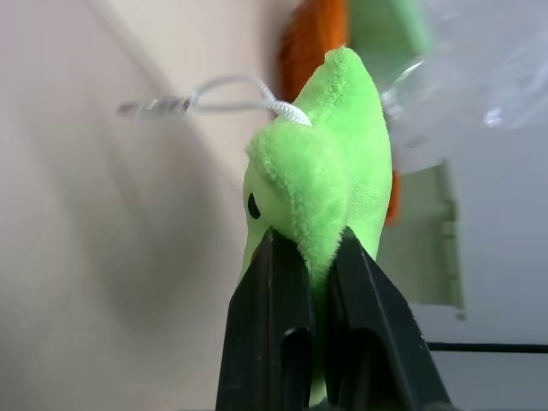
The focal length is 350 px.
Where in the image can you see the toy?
(330, 178)
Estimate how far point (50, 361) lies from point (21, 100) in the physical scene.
approximately 0.088 m
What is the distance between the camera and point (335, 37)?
approximately 0.272 m
